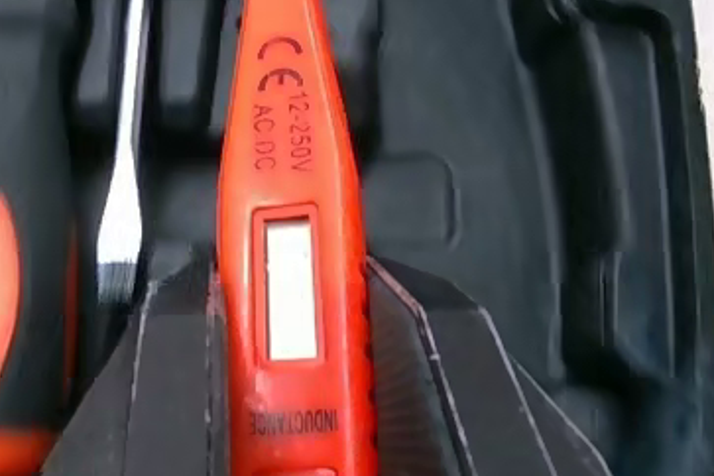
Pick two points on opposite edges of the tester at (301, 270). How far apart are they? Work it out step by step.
Real size ≈ 1.7 cm
Opposite edges: (217, 273), (364, 269)
Size in pixels = sqrt((364 - 217)^2 + (273 - 269)^2) = 147 px
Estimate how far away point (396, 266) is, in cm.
9.1
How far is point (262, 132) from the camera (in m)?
0.101
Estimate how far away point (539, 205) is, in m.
0.144
